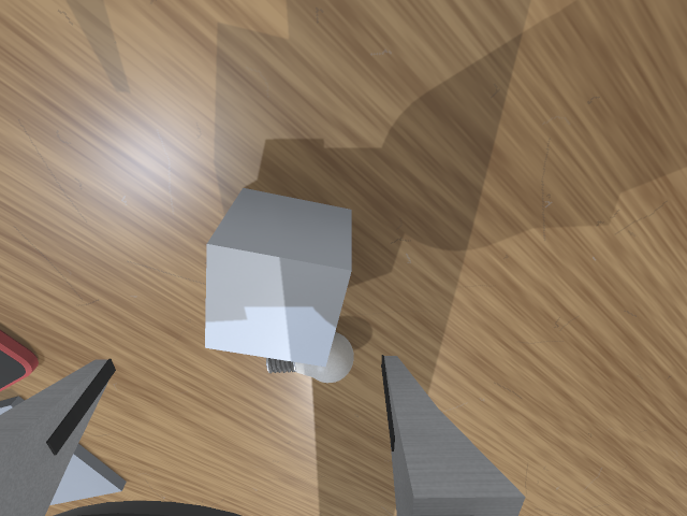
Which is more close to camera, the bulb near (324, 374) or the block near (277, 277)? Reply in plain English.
Comparing how far the bulb near (324, 374) and the block near (277, 277) are from the camera, the nearer is the block.
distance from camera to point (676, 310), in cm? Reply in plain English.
Point (676, 310) lies at roughly 18.0 centimeters from the camera.
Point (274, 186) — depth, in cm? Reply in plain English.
In this image, the depth of point (274, 186) is roughly 15.0 centimeters.
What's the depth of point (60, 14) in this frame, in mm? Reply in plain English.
Relative to the camera, point (60, 14) sits at a depth of 120 millimeters.
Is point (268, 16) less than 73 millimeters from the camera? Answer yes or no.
No
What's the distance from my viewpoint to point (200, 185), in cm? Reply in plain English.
Along the camera's viewing axis, point (200, 185) is 15.0 centimeters out.
